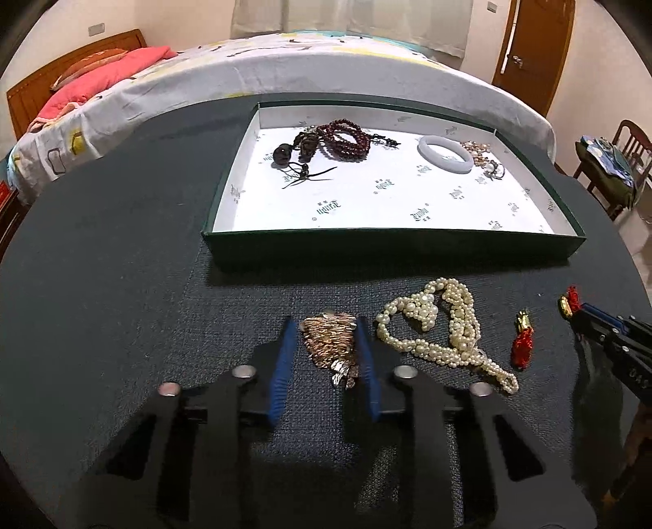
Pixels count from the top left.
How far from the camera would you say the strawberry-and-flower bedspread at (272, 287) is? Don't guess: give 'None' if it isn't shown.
None
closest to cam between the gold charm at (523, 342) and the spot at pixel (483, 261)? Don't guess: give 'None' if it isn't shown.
the gold charm at (523, 342)
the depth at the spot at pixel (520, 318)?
13.4 cm
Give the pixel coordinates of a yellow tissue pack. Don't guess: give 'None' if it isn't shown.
None
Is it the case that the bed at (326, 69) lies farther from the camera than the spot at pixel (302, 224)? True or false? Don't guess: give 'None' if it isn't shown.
true
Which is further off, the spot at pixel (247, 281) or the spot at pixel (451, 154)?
the spot at pixel (451, 154)
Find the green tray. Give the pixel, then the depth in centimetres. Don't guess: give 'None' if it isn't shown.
(391, 244), 13.4 cm
